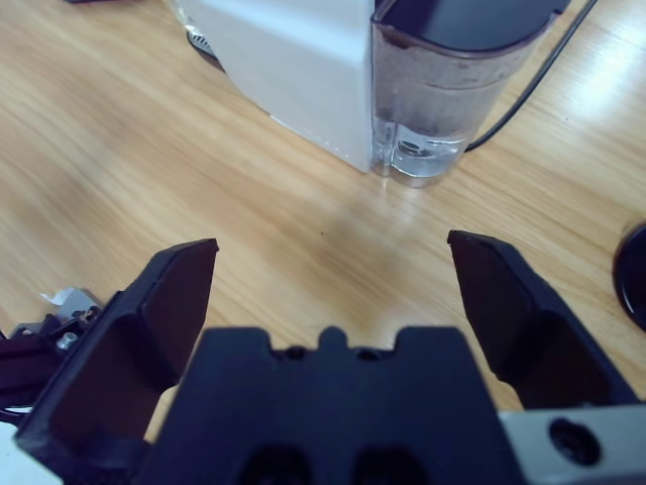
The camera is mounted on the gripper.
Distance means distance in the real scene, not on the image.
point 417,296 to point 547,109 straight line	221 mm.
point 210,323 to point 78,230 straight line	198 mm.
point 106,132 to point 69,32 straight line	187 mm.
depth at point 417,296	277 mm.
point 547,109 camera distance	286 mm.
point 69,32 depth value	391 mm.
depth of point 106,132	354 mm.
